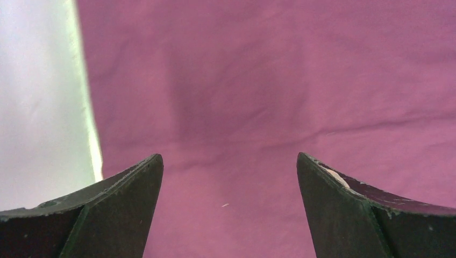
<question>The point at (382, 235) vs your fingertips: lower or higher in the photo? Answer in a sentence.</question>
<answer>The point at (382, 235) is lower in the photo.</answer>
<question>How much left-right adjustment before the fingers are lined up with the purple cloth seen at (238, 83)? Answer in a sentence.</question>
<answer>Seen from the wrist camera, the purple cloth seen at (238, 83) is offset from the fingertips by 1 cm to the right.</answer>
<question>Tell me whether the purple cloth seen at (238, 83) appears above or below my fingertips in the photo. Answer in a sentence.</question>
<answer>The purple cloth seen at (238, 83) appears above the fingertips in the photo.</answer>
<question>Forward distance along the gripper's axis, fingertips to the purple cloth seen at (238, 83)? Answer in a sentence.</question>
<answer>Moving straight along its axis, the tool tip reaches the level of the purple cloth seen at (238, 83) after 15 cm.</answer>
